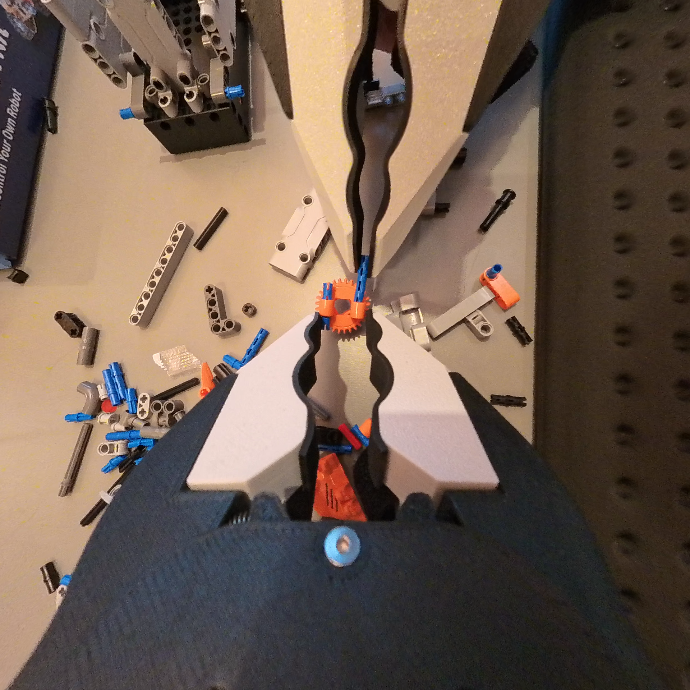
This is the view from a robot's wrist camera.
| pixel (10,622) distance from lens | 17.1 cm |
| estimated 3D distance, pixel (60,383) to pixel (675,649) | 33.5 cm |
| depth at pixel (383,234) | 11.9 cm |
